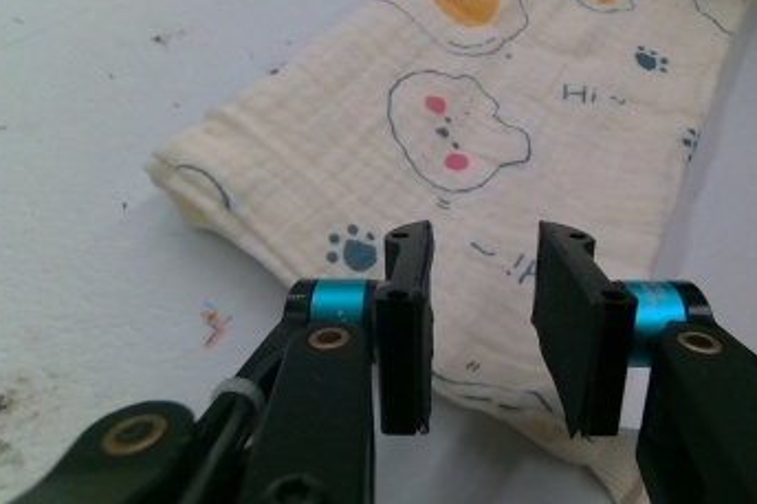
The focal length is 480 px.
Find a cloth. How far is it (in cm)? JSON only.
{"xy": [491, 111], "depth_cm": 18.1}
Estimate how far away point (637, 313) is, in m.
0.075
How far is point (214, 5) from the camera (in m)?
0.217
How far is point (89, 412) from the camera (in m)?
0.111
